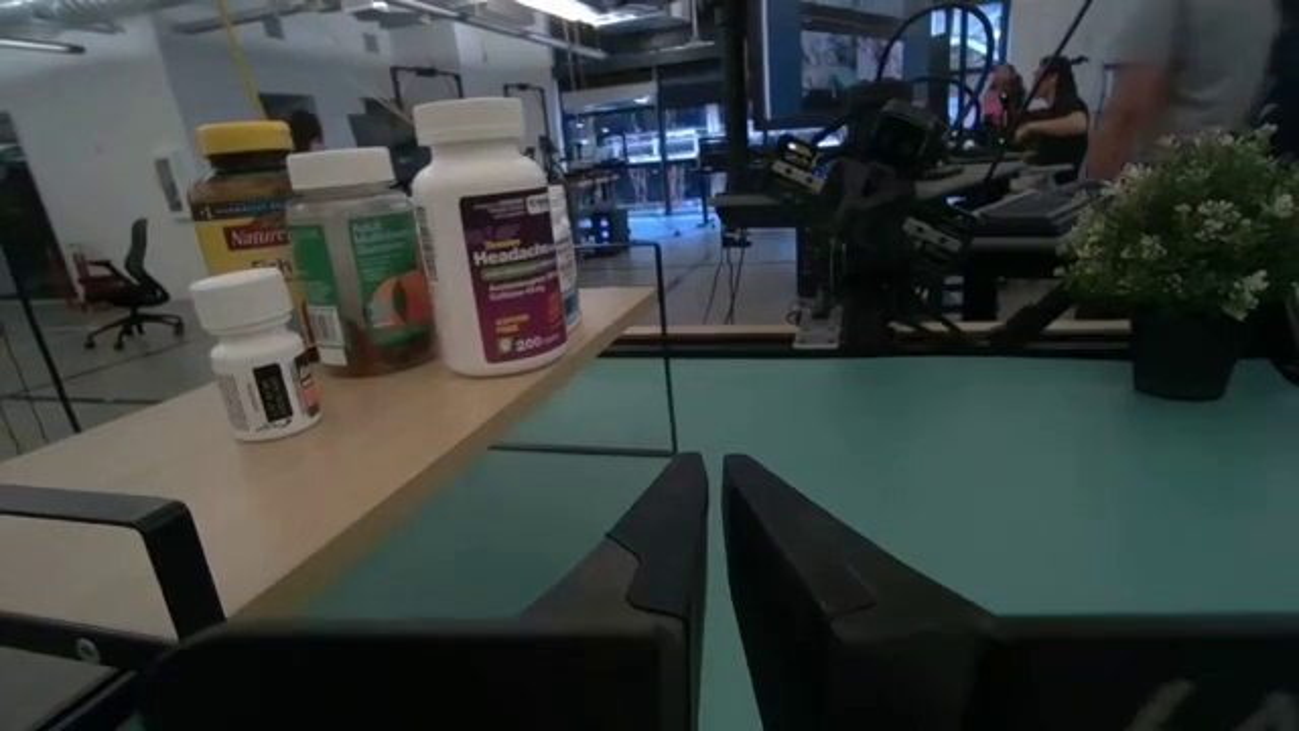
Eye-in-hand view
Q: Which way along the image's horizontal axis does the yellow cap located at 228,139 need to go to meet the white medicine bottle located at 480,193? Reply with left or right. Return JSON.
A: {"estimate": "right"}
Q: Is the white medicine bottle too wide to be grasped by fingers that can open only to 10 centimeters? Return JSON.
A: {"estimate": false}
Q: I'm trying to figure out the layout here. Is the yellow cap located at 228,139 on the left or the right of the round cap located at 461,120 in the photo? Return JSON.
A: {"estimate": "left"}
